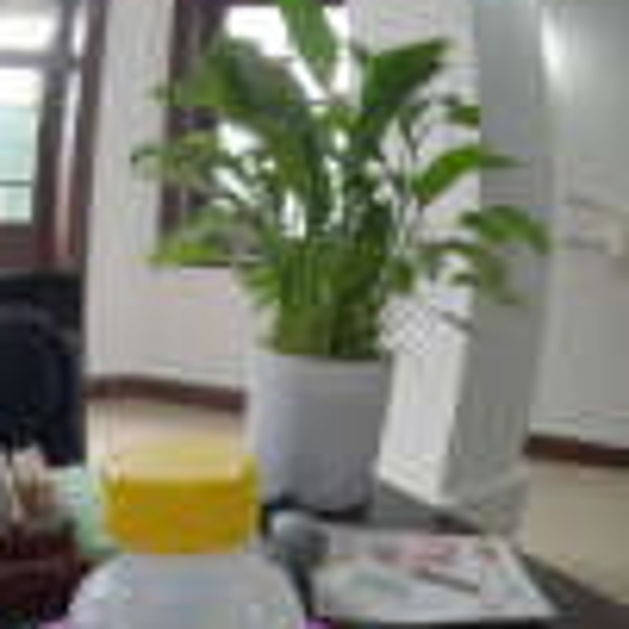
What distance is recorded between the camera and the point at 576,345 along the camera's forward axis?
120.65 inches

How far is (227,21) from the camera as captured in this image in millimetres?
3346

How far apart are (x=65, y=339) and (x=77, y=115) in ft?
8.546

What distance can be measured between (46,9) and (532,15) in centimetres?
306.6

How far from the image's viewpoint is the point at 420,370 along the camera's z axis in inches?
52.40

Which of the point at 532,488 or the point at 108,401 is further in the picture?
the point at 108,401

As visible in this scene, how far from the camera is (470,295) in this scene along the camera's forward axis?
122.1 cm

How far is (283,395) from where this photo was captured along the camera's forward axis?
524 millimetres

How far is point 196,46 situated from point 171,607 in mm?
3612

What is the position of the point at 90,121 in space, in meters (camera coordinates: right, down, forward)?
(-1.267, -1.214, 2.952)

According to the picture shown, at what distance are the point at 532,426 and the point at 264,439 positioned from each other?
2.972 metres

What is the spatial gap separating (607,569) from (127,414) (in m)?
2.692

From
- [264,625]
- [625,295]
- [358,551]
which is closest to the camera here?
[264,625]

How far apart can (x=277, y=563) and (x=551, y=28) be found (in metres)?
3.835

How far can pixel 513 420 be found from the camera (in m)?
1.442

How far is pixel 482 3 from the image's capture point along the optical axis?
123.0cm

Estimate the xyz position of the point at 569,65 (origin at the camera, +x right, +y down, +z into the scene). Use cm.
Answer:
(179.4, -169.1, 300.6)

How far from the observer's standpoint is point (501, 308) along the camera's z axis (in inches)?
51.67

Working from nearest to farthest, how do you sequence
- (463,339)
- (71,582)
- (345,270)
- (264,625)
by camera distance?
(264,625) < (71,582) < (345,270) < (463,339)

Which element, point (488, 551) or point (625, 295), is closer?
point (488, 551)

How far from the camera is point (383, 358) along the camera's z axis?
59.2 cm

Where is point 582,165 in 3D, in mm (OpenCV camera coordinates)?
(1749, -992, 3048)

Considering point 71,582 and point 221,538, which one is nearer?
point 221,538
